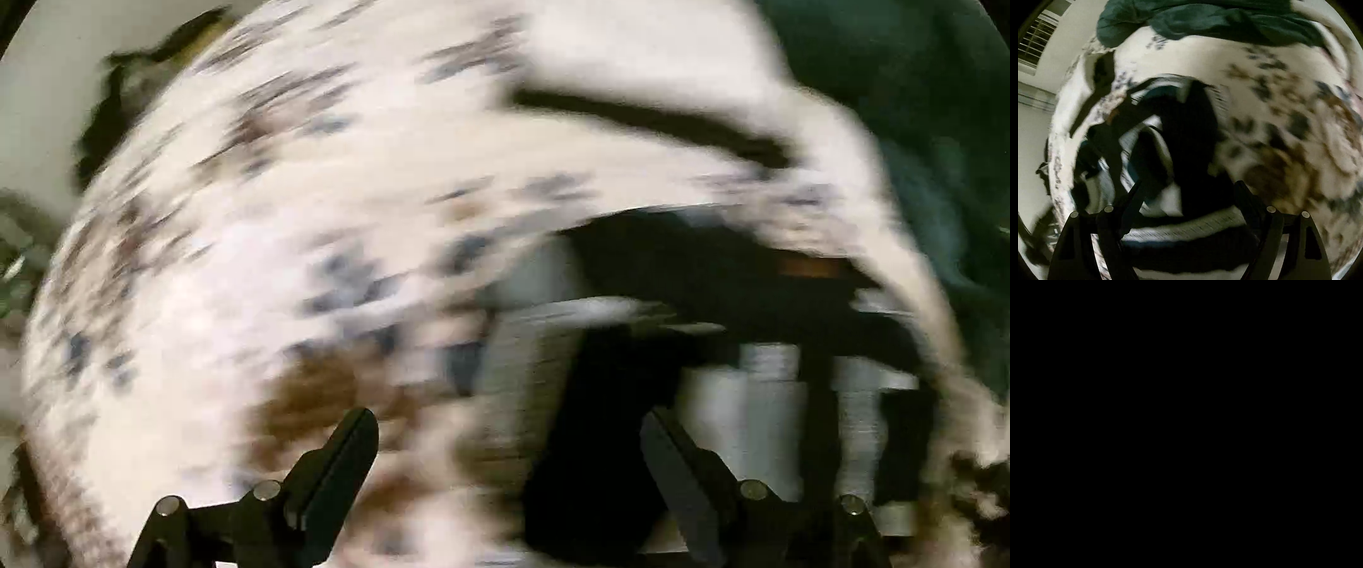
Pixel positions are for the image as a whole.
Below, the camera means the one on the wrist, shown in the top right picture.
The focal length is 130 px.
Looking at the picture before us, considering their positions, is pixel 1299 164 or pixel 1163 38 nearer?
pixel 1299 164

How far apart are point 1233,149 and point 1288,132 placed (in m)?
0.099

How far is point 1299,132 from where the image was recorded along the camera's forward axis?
165mm

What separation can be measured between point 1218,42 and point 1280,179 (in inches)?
11.68

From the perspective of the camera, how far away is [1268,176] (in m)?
0.177

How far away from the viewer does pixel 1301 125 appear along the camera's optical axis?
0.539ft

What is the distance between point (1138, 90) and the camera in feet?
0.871

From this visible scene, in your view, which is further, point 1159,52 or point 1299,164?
point 1159,52

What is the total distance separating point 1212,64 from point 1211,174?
8.14 inches

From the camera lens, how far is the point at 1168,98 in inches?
9.12

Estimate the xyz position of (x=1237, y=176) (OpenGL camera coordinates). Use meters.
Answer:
(0.073, -0.049, -0.192)

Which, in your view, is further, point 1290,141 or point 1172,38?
point 1172,38

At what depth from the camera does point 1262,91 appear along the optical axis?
192 mm

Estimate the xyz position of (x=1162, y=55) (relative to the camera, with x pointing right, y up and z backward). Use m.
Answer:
(-0.069, 0.223, -0.271)

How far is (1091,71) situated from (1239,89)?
44.9 cm

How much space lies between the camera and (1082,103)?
0.984ft

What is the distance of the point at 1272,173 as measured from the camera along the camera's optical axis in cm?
17.5
